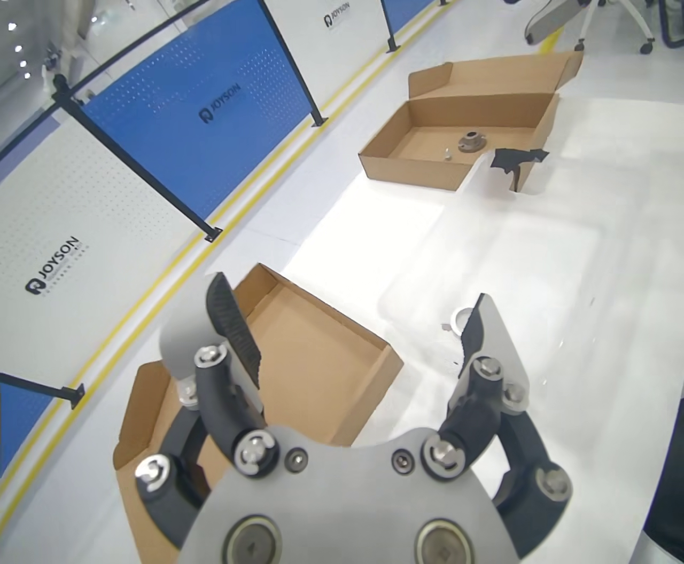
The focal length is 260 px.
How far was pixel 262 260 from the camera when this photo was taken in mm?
1591

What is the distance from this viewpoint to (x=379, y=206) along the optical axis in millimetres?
531

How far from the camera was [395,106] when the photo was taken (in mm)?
1926

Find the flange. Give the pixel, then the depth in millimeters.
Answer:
[470,142], 500 millimeters

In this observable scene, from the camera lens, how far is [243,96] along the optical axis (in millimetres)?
1775

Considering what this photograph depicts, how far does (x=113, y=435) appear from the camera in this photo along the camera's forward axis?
1.265m

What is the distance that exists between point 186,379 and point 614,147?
641mm

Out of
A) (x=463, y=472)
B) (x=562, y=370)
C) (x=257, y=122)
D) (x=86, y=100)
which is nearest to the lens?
(x=463, y=472)

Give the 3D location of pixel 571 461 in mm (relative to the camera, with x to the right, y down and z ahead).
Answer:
(227, 178, 231)

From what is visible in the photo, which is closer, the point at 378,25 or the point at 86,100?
the point at 86,100

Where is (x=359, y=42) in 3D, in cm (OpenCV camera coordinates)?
(16.2, -226.8, 229.7)

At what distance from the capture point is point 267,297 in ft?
1.697

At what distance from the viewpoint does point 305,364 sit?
409mm

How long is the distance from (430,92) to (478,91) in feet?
0.461

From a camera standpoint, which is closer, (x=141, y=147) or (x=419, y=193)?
(x=419, y=193)

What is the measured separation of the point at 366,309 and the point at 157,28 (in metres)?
2.077

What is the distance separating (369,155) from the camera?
0.569 metres

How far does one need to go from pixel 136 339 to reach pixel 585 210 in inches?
86.85

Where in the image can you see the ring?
(457,320)
